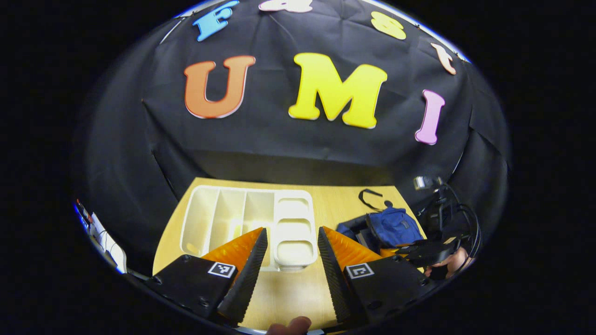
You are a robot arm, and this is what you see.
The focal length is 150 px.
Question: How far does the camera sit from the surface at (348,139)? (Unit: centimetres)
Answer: 53.7 centimetres.

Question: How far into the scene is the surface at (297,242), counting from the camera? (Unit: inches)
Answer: 11.6 inches.

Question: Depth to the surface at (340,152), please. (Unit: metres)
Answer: 0.576 metres.

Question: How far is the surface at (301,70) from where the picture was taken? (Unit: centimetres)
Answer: 38.5 centimetres.

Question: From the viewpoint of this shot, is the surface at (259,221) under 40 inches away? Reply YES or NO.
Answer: YES.

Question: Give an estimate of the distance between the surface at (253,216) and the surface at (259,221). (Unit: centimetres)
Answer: 3.3 centimetres.

